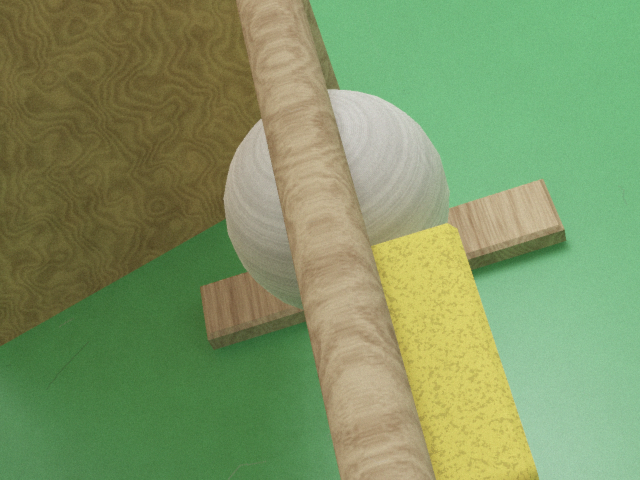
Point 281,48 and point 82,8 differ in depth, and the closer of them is point 281,48.
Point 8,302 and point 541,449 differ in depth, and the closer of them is point 541,449.
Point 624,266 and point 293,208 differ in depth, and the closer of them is point 293,208.
